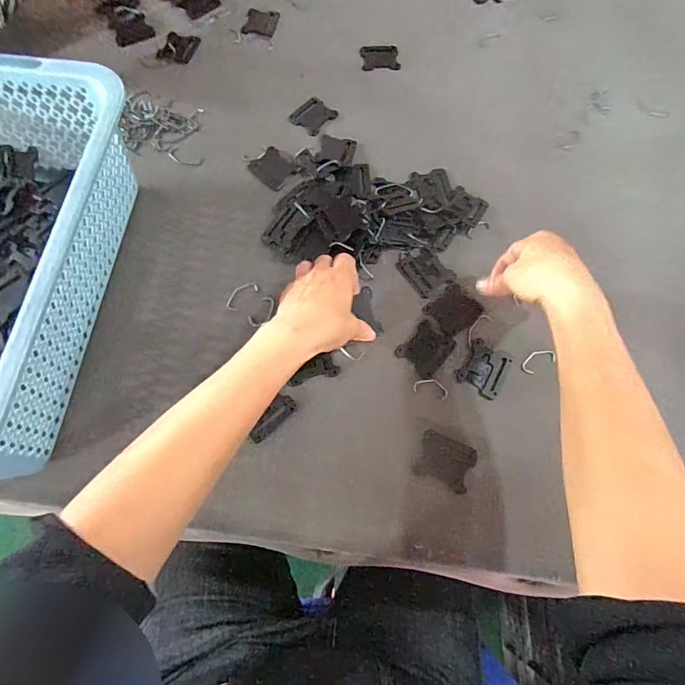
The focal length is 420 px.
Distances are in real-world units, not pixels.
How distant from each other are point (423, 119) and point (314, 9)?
0.250 m

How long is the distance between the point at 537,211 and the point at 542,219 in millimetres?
11

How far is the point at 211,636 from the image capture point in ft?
1.418

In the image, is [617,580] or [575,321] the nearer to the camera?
[617,580]

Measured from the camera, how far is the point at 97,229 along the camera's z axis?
1.290 ft

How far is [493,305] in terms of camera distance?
43.4 centimetres

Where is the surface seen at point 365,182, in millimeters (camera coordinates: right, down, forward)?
(27, -187, 491)

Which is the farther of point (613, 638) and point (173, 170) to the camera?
point (173, 170)

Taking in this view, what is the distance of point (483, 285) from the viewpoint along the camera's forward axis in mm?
408

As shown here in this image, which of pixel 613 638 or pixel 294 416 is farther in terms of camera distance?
pixel 294 416

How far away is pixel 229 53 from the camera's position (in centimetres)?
56.6

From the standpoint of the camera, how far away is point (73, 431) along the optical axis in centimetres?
38.8

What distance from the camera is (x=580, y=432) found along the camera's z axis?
0.910 ft

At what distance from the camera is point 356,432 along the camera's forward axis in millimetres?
388

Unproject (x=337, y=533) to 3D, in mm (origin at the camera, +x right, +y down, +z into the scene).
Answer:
(-4, 163, 361)

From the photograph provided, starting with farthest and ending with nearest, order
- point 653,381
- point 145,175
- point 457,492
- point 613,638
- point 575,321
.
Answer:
point 145,175, point 653,381, point 457,492, point 575,321, point 613,638

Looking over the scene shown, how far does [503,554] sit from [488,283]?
24.3cm

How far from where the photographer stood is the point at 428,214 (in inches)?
18.30

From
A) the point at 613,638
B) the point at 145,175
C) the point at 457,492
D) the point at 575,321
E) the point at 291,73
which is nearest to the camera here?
the point at 613,638

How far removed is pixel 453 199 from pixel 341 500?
34.5 centimetres

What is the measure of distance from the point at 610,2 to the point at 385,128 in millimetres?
431

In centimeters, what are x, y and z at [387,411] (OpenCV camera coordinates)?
(4.3, 6.5, 39.4)

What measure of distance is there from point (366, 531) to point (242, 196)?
0.376 m
